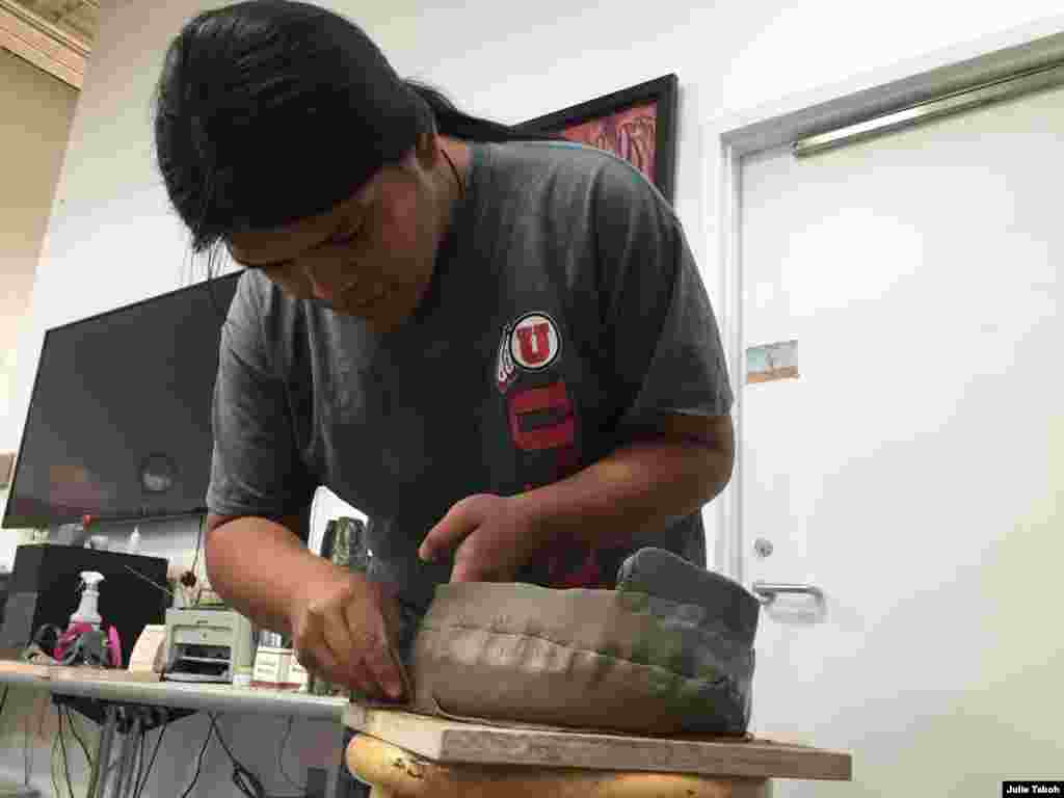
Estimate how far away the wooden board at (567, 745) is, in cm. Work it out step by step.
Edge pixels: (349, 729), (851, 771)
Physical size: about 28.7 cm
Size in pixels = sqrt((851 - 349)^2 + (771 - 729)^2) = 504 px
Focal length: about 930 px
Distance = focal length * physical size / size in pixels = 930 * 28.7 / 504 = 53.0 cm
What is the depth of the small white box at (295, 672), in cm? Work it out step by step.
Edge pixels: (293, 653), (289, 688)
Physical size: about 7.6 cm
Size in pixels = sqrt((293 - 289)^2 + (688 - 653)^2) = 35 px
Distance = focal length * physical size / size in pixels = 930 * 7.6 / 35 = 201.9 cm
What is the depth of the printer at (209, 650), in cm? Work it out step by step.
Edge pixels: (165, 643), (256, 643)
Physical size: about 21.5 cm
Size in pixels = 256 - 165 = 91 px
Distance = focal length * physical size / size in pixels = 930 * 21.5 / 91 = 219.7 cm
